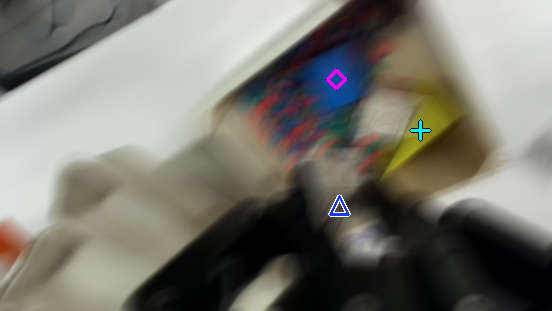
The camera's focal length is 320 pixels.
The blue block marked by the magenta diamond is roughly 2.9 centimeters across.
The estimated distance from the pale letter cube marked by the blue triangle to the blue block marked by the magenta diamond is 8.2 centimeters.
